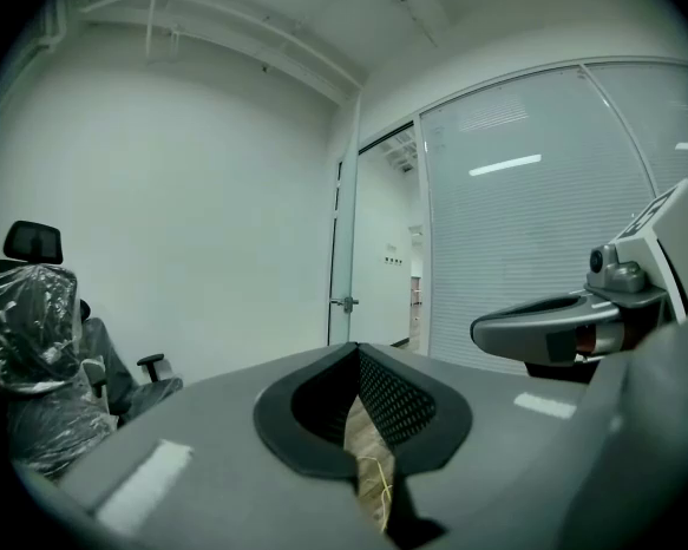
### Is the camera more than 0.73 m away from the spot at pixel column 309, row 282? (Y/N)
Y

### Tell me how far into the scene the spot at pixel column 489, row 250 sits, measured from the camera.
0.66 m

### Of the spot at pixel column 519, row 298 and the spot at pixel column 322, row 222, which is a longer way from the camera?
the spot at pixel column 322, row 222

